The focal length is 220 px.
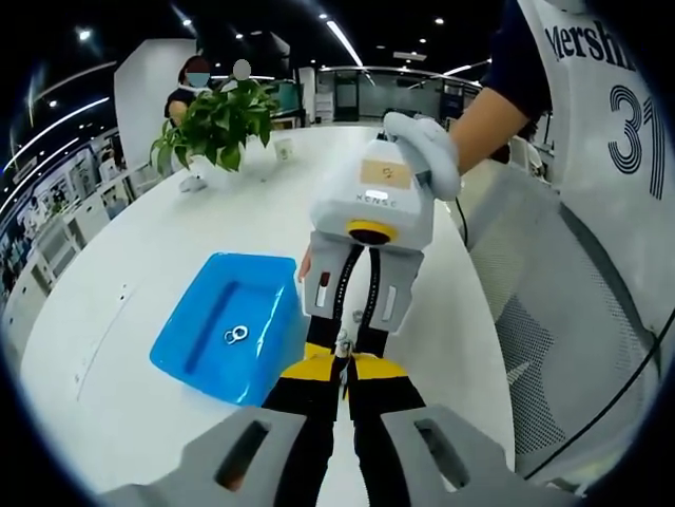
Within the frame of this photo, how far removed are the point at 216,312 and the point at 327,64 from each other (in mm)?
6690

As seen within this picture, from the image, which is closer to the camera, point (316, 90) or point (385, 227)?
point (385, 227)

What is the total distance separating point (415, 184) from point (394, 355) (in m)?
0.18

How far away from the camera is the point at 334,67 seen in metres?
4.45

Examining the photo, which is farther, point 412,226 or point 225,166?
point 225,166

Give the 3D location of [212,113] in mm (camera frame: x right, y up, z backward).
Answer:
(-314, 343, -396)

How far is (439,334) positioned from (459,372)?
5.2cm

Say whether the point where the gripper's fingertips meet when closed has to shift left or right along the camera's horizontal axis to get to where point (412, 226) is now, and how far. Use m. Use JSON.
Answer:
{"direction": "right", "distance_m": 0.032}

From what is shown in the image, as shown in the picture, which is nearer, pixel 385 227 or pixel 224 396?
pixel 385 227

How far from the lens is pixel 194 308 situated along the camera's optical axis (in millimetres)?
215

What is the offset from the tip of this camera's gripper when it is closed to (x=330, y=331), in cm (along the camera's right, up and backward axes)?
(-1.1, 0.1, -4.4)

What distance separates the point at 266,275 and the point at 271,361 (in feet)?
0.36

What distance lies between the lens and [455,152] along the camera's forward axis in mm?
105

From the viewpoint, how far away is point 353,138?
107.0cm

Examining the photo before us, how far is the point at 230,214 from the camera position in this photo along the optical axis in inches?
17.75

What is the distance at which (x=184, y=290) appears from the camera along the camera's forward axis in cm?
27.6

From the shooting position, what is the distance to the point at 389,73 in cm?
436.3

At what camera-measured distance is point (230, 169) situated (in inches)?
20.03

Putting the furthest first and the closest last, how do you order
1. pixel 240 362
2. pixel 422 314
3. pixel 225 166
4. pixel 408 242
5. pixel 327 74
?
pixel 327 74 > pixel 225 166 > pixel 422 314 > pixel 240 362 > pixel 408 242

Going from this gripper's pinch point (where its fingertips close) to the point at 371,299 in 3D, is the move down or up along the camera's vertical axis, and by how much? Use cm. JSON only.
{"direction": "up", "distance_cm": 2.5}

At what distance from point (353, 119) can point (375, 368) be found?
256.64 inches

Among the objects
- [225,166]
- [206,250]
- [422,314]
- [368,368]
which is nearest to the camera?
[368,368]

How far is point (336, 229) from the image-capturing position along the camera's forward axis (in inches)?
4.92

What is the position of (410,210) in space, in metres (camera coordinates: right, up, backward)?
(0.033, 0.020, -0.098)

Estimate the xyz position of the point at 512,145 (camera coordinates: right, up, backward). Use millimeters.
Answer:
(1607, 1017, -1429)

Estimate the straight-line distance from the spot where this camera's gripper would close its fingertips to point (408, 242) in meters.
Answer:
0.07

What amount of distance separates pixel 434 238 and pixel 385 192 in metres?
0.30
